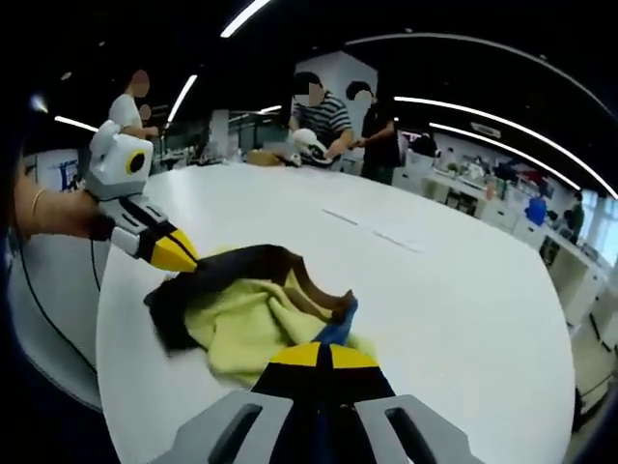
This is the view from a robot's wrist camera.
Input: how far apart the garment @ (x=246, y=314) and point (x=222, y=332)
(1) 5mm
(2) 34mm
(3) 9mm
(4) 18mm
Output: 2
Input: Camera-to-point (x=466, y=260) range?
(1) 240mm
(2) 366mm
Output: 2
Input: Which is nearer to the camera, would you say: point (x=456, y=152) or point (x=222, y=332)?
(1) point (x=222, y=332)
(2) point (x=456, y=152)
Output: 1
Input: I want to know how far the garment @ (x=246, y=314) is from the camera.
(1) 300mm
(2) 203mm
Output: 2
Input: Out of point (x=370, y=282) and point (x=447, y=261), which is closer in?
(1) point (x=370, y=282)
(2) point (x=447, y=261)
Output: 1
